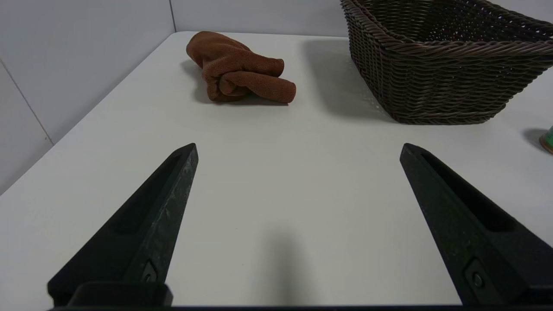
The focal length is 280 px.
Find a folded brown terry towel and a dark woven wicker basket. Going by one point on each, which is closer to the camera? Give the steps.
Folded brown terry towel: pixel (239, 68), depth ≈ 33.0 cm
Dark woven wicker basket: pixel (440, 81), depth ≈ 28.1 cm
Depths: 28.1 < 33.0
Answer: dark woven wicker basket
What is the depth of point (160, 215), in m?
0.08
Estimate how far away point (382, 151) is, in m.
0.29
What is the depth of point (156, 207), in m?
0.08
